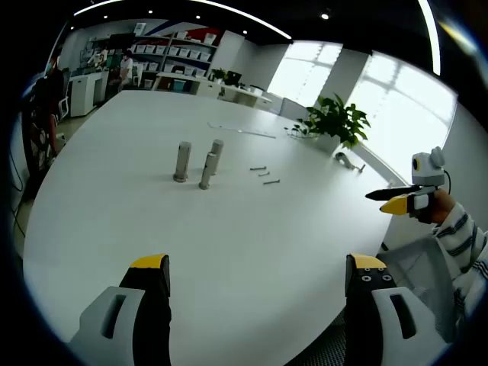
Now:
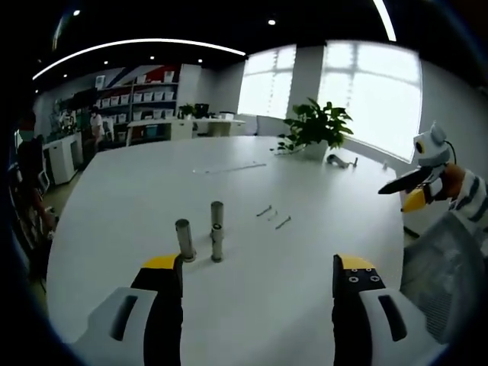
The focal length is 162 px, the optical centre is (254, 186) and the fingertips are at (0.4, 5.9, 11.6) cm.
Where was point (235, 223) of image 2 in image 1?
[228, 167]
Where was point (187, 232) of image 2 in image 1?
[184, 156]
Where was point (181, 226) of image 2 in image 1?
[183, 149]
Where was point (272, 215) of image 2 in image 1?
[264, 174]
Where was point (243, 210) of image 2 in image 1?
[240, 162]
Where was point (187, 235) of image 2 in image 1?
[185, 160]
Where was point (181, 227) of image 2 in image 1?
[183, 149]
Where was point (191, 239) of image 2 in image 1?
[187, 165]
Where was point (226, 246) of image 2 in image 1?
[214, 181]
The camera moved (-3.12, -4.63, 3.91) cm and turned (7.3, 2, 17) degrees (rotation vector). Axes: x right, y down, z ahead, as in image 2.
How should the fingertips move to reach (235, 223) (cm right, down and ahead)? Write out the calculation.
In image 1: (228, 167)
Lens distortion: small
Without the rotation = (228, 167) rotated by (-7.3, -2, -17) degrees = (221, 197)
Parallax in y = 197 - 223 = -26 px
Pixels from centre = 197 - 186 = 11 px
Depth = (focal length × move down - pixels from centre × move ahead) / parallax = (162 × (-4.63) - 11 × 3.91) / (-26) = (-750.06 - 43.01) / (-26) = -793.07 / (-26) = 30.5 cm
Right of the camera ≈ -3.8 cm
Down from the camera ≈ 7.1 cm
Offset = (right, down, depth) - fingertips = (-3.8, 7.1, 30.5) - (0.4, 5.9, 11.6) = (-4.2, 1.2, 18.9) cm
Would the fingertips close on that exact spot? no
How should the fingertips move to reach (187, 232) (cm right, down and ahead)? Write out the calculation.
In image 1: (184, 156)
Lens distortion: too large to triangulate
Depth by eye ≈ 18.5 cm
Right of the camera ≈ -8.5 cm
Down from the camera ≈ 5.8 cm
Offset = (right, down, depth) - fingertips = (-8.5, 5.8, 18.5) - (0.4, 5.9, 11.6) = (-8.9, -0.1, 6.9) cm
Would the fingertips close on that exact spot? no
